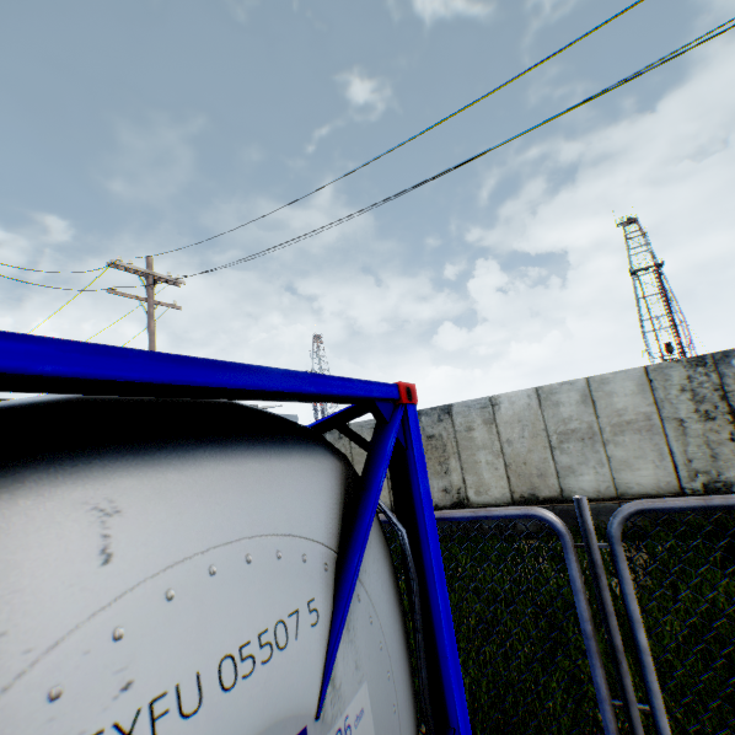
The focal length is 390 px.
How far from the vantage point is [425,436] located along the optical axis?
11802 millimetres

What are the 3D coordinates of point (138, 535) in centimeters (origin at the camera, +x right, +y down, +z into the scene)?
(-63, 46, 109)

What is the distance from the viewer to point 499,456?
1062 centimetres

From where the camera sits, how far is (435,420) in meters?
11.7

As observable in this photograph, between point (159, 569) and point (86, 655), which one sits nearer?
point (86, 655)

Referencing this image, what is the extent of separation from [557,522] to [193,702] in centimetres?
197

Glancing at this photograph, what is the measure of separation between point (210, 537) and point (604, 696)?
7.38 ft

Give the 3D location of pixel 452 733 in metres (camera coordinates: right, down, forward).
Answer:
(0.45, 1.92, 2.04)

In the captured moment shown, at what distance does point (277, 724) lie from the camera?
46.0 inches

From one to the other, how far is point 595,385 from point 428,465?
499 cm

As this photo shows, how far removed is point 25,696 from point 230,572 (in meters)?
0.51

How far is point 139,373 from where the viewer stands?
107 cm

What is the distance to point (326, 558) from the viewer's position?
163cm

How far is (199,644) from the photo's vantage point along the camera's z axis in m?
1.08

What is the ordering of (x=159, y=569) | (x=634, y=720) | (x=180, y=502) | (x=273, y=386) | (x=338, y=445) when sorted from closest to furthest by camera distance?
(x=159, y=569) < (x=180, y=502) < (x=273, y=386) < (x=634, y=720) < (x=338, y=445)

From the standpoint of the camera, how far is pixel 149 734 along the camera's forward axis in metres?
0.92

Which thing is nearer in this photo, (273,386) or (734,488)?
(273,386)

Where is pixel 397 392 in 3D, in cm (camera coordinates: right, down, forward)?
(18, 16, 234)

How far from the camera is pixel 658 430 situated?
348 inches

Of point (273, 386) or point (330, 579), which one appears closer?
point (273, 386)

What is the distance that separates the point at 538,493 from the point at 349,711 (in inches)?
388

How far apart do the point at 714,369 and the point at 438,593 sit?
956 centimetres

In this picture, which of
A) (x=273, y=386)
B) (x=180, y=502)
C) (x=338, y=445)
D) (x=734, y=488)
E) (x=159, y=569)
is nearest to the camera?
(x=159, y=569)
